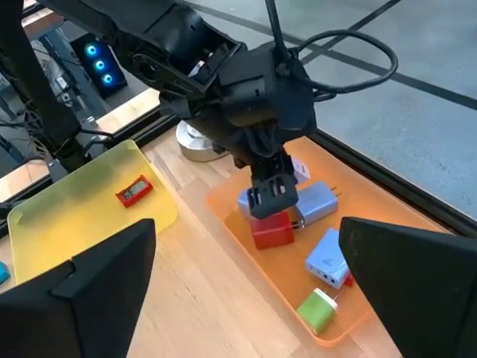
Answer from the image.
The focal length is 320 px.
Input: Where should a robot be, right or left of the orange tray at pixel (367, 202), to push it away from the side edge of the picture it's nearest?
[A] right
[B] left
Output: [A]
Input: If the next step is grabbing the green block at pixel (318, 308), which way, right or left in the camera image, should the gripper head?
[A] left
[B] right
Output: [B]
